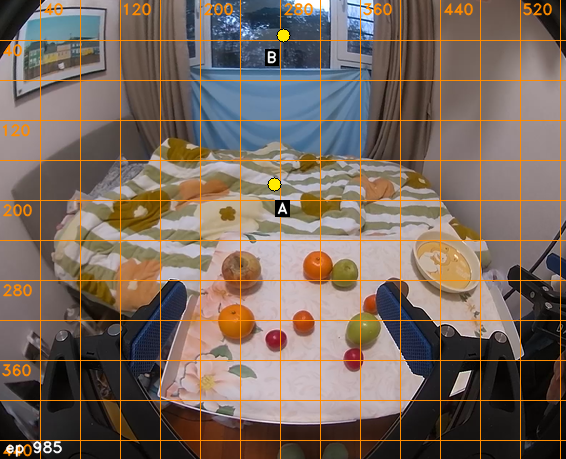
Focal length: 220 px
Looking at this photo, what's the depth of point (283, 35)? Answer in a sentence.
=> Along the camera's viewing axis, point (283, 35) is 1.102 meters out.
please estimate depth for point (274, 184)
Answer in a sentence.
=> The image puts point (274, 184) at a depth of 1.034 meters.
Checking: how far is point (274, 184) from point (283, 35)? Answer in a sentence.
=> The distance from point (274, 184) to point (283, 35) is 1.119 meters.
